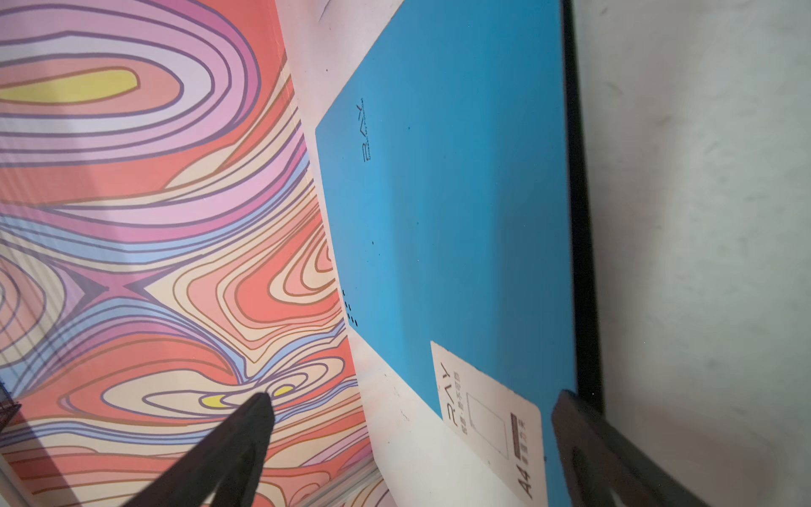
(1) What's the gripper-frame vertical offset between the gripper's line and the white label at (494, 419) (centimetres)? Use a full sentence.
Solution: In the gripper's own frame, the white label at (494, 419)'s up/down displacement from the approach line is 4.8 centimeters down.
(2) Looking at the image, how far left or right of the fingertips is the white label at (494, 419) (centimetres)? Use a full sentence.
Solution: The side-to-side move that centers the gripper on the white label at (494, 419) is 4.5 centimeters to the right.
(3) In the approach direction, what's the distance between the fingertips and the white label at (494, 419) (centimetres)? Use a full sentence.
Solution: The approach-axis offset between the TCP and the white label at (494, 419) is 3.0 centimeters.
